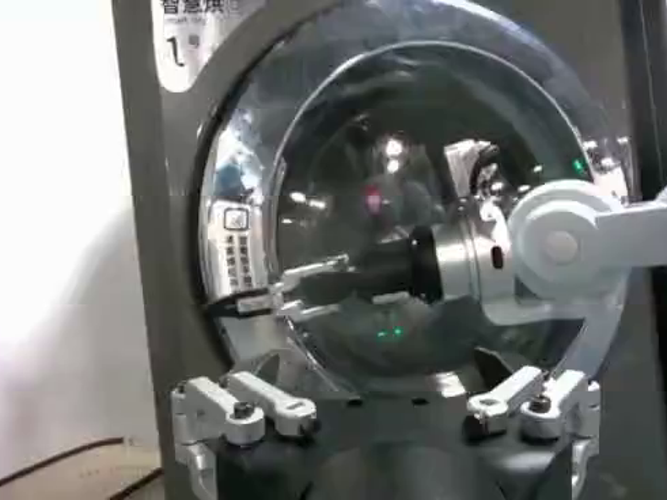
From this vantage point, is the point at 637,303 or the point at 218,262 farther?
the point at 637,303

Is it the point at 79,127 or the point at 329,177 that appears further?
the point at 79,127

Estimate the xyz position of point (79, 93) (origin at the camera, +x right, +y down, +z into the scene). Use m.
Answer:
(-0.662, -0.410, 1.215)

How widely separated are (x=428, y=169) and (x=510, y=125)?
122 mm

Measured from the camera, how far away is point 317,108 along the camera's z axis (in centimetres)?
51.5

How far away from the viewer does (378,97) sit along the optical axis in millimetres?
554

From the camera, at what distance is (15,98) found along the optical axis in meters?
1.167

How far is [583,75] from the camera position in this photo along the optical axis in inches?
25.60

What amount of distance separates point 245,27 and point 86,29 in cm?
98.1

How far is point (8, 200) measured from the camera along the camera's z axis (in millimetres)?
1157

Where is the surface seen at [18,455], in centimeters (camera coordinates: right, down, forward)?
(-77.7, 51.0, 114.7)

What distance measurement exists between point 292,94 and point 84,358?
40.38 inches

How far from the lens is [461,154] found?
58.5cm

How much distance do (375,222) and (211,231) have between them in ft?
0.692

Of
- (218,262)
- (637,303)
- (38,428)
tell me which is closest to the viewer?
(218,262)

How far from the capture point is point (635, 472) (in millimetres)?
630

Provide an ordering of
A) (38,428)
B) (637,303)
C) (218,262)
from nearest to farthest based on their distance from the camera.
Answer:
(218,262)
(637,303)
(38,428)

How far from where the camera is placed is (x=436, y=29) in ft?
1.721

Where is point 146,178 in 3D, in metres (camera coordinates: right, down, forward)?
(-0.201, -0.077, 0.496)

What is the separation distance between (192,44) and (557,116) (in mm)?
452

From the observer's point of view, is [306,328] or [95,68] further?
[95,68]

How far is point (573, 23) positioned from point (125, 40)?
0.615 meters

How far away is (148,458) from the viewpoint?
2.846ft
